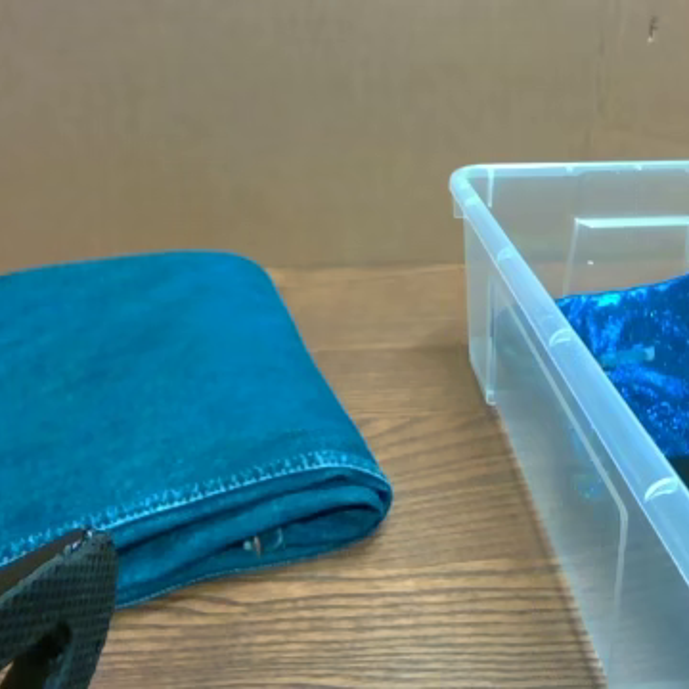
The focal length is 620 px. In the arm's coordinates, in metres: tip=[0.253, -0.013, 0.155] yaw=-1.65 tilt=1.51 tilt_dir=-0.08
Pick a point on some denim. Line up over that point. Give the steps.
Denim: at (138, 420)
Going straight down, the gripper lands: below the image
Error right in the image ≈ -0.134 m
Error up in the image ≈ 0.182 m
Image right, in the arm's axes = (cos(yaw), sin(yaw)) = (cos(-1.65), sin(-1.65)) = (-0.079, -0.997)
Image up, in the arm's axes = (-sin(yaw), cos(yaw)) = (0.997, -0.079)
Move = error right * image right + error up * image up = -0.134 * (-0.079, -0.997) + 0.182 * (0.997, -0.079) = (0.192, 0.119) m
New position = tip + move = (0.253, -0.013) + (0.192, 0.119) = (0.445, 0.106) m
Distance to move = sqrt(0.192^2 + 0.119^2) = 0.226 m
Lined up already (within 0.02 m)? 0.226 >= 0.02, so no
